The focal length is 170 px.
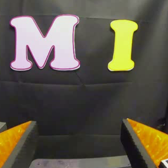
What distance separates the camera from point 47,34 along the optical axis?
82.5 cm

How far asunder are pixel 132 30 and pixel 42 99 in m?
0.64

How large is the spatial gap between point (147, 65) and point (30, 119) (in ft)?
2.37

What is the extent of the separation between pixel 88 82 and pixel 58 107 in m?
0.22

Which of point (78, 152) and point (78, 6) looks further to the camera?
point (78, 152)

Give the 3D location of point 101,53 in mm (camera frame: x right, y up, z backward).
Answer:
(90, 179, -885)

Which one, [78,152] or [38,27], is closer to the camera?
[38,27]

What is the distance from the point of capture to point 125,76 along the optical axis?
3.036ft

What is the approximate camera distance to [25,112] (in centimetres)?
88.4

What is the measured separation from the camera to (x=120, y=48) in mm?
892

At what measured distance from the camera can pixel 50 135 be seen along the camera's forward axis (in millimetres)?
922

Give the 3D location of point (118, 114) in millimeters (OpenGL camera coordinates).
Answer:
(192, -201, -951)

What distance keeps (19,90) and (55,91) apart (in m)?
0.19

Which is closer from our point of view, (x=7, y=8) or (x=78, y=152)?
(x=7, y=8)

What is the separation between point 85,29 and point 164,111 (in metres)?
0.74

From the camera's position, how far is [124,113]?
3.131ft

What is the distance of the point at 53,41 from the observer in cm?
83.6

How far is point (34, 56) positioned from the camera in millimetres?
838

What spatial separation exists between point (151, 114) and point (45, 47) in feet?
2.45

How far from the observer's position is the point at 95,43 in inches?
34.29

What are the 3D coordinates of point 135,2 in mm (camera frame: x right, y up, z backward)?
(305, 516, -852)
